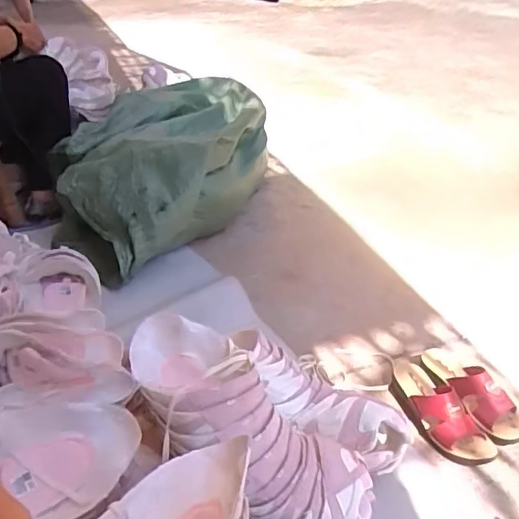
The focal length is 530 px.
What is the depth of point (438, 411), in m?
0.918
